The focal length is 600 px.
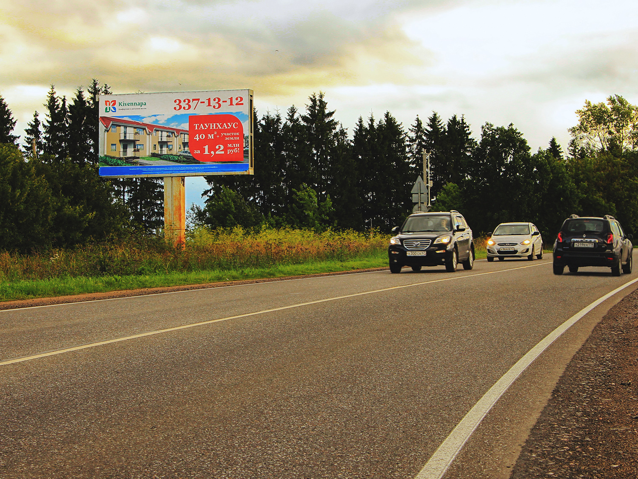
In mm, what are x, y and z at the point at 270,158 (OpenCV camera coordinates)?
(-5389, -9021, 67125)

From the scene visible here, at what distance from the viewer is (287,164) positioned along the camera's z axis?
69.8m

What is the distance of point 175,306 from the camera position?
11.0 meters

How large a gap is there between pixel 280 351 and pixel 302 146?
208 feet

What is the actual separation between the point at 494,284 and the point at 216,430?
11.5m

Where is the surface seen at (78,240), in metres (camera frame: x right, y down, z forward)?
(-12.68, 0.07, 31.66)

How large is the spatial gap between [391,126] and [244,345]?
245 feet

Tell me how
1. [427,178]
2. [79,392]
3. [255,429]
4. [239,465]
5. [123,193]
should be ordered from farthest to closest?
[123,193] → [427,178] → [79,392] → [255,429] → [239,465]

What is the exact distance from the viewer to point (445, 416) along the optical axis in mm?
4387

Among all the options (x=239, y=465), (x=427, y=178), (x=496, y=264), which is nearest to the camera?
(x=239, y=465)

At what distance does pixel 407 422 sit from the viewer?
168 inches

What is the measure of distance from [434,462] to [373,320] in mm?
5477

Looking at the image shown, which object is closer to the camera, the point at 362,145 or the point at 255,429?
the point at 255,429

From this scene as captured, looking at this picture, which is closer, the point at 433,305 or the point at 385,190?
the point at 433,305

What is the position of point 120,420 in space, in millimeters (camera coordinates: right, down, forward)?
(-1434, 1306, 4336)

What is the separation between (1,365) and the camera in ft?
20.2

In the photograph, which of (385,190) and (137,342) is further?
(385,190)

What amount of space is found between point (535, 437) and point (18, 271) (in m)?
15.3

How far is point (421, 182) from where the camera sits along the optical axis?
29.3 meters

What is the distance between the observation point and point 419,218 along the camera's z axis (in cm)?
2030

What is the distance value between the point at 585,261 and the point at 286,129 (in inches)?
2202

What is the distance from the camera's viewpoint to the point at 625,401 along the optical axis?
476 cm

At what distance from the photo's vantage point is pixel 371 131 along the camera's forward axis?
259 feet
